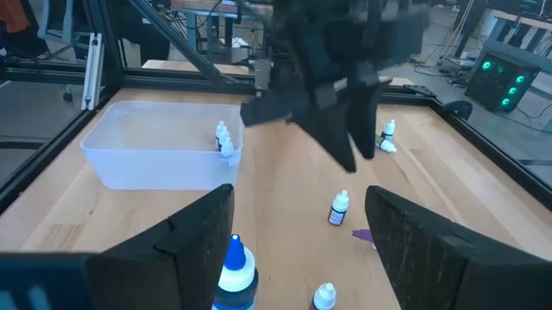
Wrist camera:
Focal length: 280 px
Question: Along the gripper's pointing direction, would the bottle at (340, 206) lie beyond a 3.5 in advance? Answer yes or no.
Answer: Yes

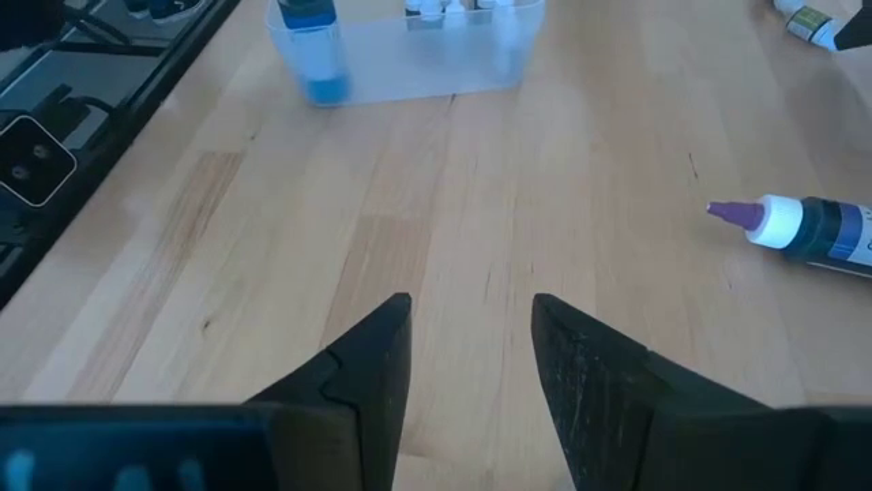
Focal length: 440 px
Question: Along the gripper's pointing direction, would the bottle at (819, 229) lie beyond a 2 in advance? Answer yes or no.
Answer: Yes

